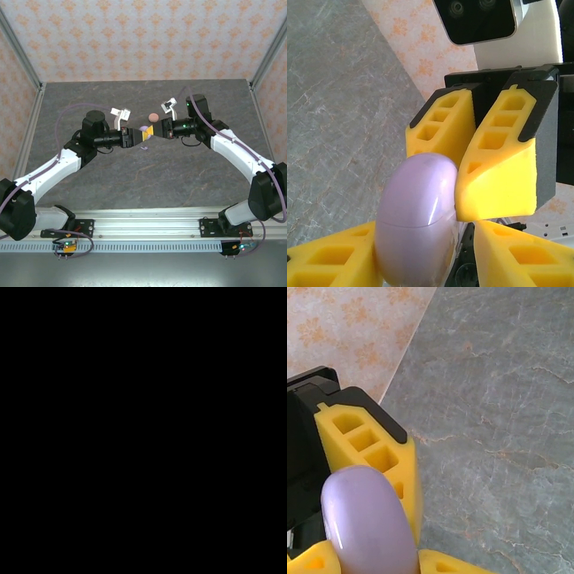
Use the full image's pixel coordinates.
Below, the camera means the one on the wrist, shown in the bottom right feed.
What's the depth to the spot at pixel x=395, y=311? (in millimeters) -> Somewhere near 695 mm.
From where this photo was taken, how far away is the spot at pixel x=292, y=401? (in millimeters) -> Its depth is about 147 mm.
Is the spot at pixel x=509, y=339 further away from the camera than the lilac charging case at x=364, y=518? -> Yes
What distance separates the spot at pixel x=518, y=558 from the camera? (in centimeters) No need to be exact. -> Its depth is about 35 cm.
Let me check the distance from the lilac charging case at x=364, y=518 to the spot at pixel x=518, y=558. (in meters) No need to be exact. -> Looks like 0.30 m.
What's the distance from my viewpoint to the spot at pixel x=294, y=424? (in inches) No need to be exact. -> 6 in.
